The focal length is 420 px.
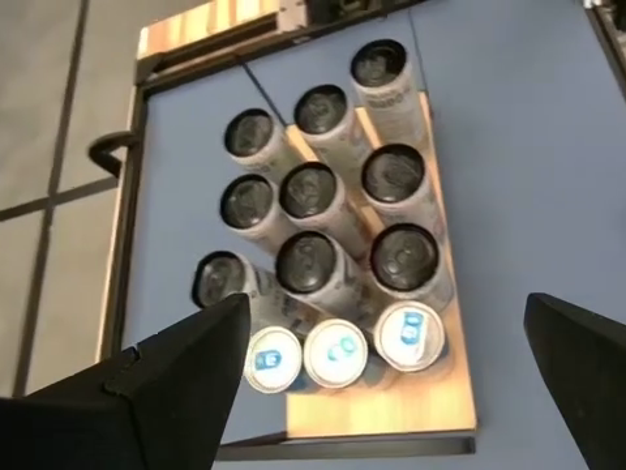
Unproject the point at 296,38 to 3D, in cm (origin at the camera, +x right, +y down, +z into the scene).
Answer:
(-2.6, -33.4, 72.3)

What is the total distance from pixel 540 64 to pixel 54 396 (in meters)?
0.644

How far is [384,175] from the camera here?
1.115ft

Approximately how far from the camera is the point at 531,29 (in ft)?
1.863

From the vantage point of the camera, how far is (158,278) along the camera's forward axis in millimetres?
651

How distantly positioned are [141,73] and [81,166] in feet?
4.890

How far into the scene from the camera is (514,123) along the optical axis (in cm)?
52.7

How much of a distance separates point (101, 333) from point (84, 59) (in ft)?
7.727

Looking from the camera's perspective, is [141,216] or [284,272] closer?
[284,272]

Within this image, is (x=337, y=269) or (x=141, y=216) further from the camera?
(x=141, y=216)

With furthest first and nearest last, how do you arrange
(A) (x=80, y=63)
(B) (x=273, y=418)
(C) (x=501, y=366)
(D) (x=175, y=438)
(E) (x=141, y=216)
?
(A) (x=80, y=63) > (E) (x=141, y=216) > (B) (x=273, y=418) > (C) (x=501, y=366) > (D) (x=175, y=438)

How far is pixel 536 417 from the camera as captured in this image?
405 mm

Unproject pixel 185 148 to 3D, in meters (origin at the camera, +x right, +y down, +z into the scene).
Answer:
(-0.212, -0.146, 0.732)

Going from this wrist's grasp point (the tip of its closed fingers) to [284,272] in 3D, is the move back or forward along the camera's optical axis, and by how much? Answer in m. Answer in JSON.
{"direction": "forward", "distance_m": 0.233}

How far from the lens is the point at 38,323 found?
6.009 feet

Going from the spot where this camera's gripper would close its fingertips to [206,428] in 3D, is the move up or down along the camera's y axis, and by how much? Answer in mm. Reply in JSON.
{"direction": "down", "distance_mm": 18}

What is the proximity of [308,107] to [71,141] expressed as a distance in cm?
222.7

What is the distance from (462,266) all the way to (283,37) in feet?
1.653

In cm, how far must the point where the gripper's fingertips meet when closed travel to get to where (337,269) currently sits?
21.9

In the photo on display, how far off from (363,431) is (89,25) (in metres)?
2.921

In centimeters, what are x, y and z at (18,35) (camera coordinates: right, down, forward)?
(-185.4, -125.9, 282.7)

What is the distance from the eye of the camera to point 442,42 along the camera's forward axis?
0.617 meters

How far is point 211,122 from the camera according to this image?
733mm

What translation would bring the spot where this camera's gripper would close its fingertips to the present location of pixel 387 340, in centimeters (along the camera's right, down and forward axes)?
(3.6, 5.8, 19.9)

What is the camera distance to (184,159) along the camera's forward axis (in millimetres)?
723

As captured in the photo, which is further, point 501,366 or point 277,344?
point 501,366

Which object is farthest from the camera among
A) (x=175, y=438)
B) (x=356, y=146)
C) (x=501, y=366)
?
(x=501, y=366)
